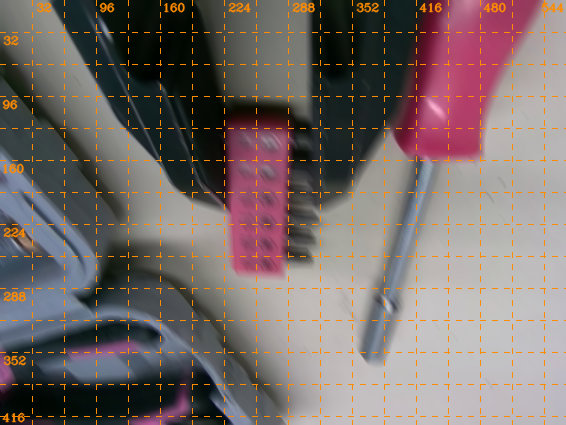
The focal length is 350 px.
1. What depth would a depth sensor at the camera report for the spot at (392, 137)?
9.2 centimetres
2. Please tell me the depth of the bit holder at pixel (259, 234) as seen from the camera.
10.1 centimetres
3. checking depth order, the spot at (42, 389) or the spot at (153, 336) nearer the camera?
the spot at (153, 336)
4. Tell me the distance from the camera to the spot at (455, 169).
9.7 centimetres
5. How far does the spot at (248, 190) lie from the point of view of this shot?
9.2 centimetres
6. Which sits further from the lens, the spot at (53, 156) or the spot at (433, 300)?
the spot at (433, 300)
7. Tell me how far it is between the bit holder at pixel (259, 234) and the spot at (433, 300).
7.2 centimetres
